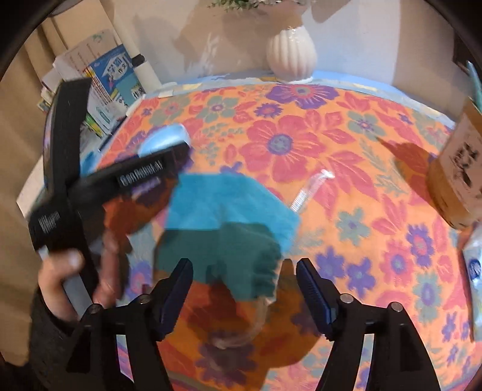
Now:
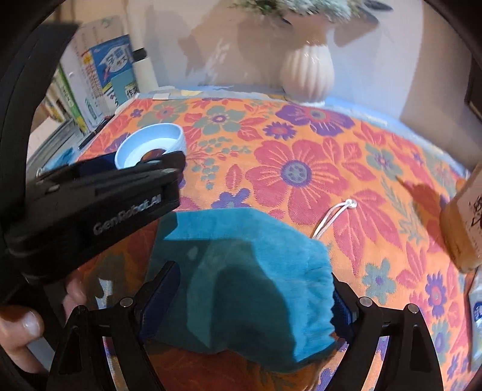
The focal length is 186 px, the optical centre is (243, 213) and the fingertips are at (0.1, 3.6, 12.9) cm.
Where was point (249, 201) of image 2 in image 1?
[242, 170]
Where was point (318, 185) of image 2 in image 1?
[298, 151]
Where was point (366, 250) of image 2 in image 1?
[339, 200]
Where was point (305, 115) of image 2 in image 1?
[291, 93]
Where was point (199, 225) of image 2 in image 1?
[203, 195]
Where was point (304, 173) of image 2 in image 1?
[286, 143]
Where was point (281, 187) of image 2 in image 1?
[267, 157]
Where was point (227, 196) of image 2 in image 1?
[226, 168]
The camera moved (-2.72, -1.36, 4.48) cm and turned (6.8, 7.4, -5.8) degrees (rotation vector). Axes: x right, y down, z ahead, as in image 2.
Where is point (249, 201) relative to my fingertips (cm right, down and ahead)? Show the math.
In image 1: (242, 170)
Lens distortion: small
Without the rotation = (242, 170) rotated by (-6.8, -7.4, 5.8) degrees = (221, 191)
Disparity in x = 221 - 249 = -28 px
Pixels from centre = 221 - 243 = -22 px
Depth = (focal length · move right - pixels from centre · move ahead) / disparity = (186 · (-2.72) - (-22) · 4.48) / (-28) = (-505.92 - (-98.56)) / (-28) = -407.36 / (-28) = 14.5 cm
Right of the camera = (x - centre x) · depth / focal length = (249 - 243) · 14.5 / 186 = 0.5 cm
Down from the camera = (y - centre y) · depth / focal length = (201 - 213) · 14.5 / 186 = -0.9 cm
From the fingertips = (right, down, depth) - fingertips = (0.5, -0.9, 14.5) - (0.1, 3.6, 12.9) = (0.4, -4.5, 1.6) cm
Between the fingers? no
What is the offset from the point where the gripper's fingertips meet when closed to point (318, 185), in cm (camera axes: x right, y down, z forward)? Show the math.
In image 1: (298, 151)
Lens distortion: small
Without the rotation = (298, 151) rotated by (-6.8, -7.4, 5.8) degrees = (276, 180)
Disparity in x = 276 - 318 = -42 px
Pixels from centre = 276 - 243 = 33 px
Depth = (focal length · move right - pixels from centre · move ahead) / disparity = (186 · (-2.72) - 33 · 4.48) / (-42) = (-505.92 - 147.84) / (-42) = -653.76 / (-42) = 15.6 cm
Right of the camera ≈ 6.7 cm
Down from the camera ≈ -2.5 cm
From the fingertips = (right, down, depth) - fingertips = (6.7, -2.5, 15.6) - (0.1, 3.6, 12.9) = (6.6, -6.1, 2.7) cm
Between the fingers? no
